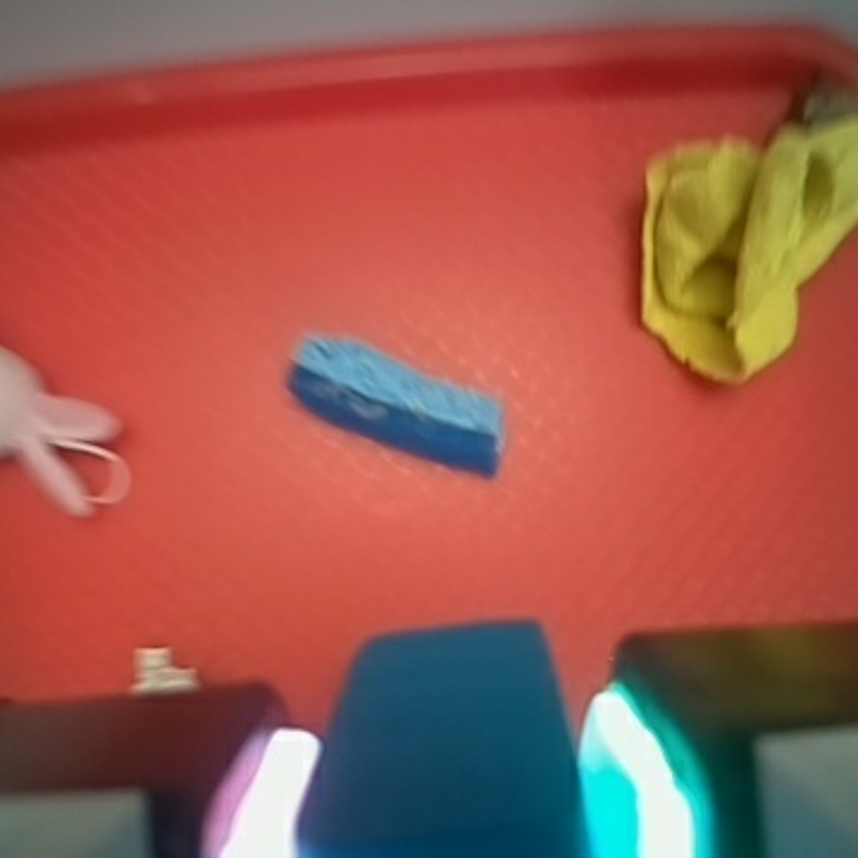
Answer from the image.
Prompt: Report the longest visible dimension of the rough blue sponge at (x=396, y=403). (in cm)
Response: 7.6 centimeters

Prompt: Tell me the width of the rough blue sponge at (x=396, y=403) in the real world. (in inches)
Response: 1.1 inches

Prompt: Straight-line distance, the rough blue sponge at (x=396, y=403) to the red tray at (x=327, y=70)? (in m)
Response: 0.120 meters

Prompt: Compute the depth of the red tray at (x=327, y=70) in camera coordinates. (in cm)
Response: 27.0 centimeters

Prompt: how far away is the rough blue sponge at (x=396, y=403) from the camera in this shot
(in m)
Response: 0.265 meters

